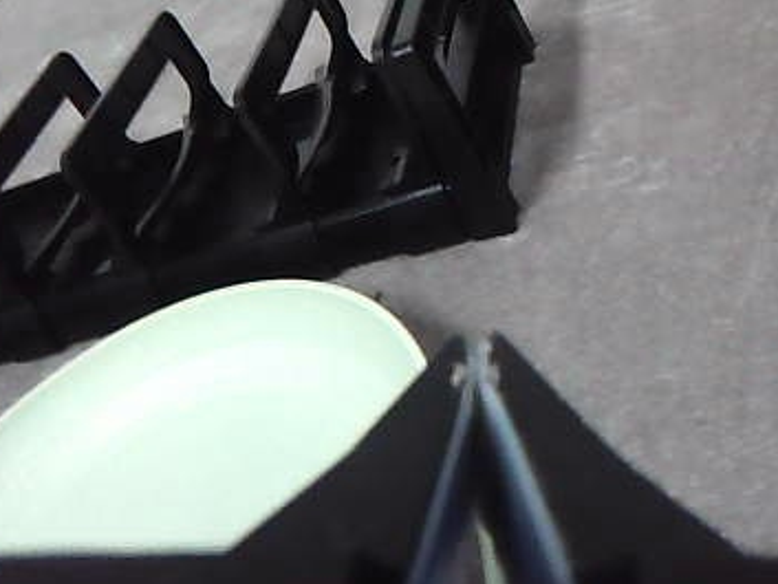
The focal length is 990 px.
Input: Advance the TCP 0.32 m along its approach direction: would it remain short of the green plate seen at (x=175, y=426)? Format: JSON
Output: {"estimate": false}
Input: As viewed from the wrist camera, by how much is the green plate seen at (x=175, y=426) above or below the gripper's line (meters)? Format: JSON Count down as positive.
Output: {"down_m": 0.124}
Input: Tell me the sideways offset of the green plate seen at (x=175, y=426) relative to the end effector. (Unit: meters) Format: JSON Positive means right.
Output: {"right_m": -0.099}
